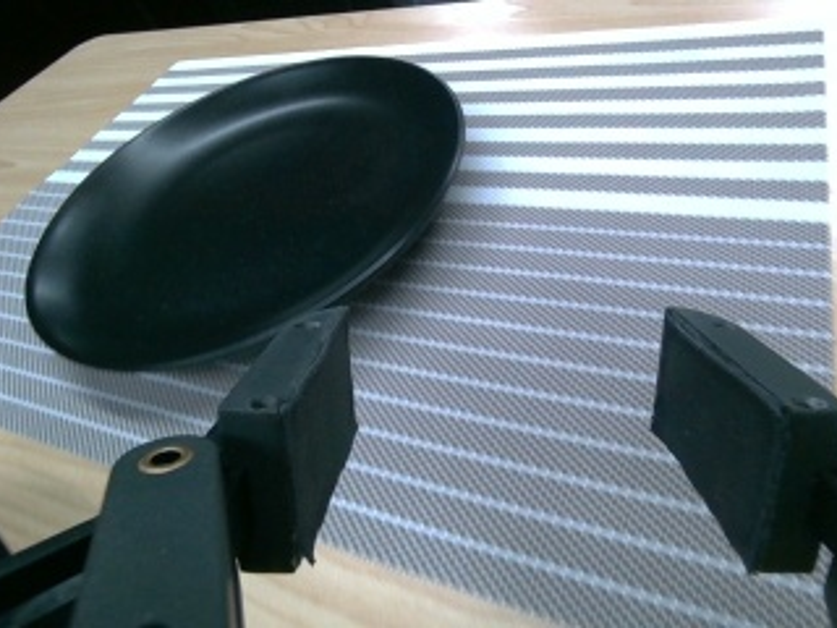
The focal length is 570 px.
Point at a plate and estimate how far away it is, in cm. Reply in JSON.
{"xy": [265, 200], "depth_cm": 28.4}
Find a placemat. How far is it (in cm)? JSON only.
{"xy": [634, 202], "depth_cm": 23.1}
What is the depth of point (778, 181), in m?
0.219
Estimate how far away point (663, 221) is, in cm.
22.1
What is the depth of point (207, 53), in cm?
45.4
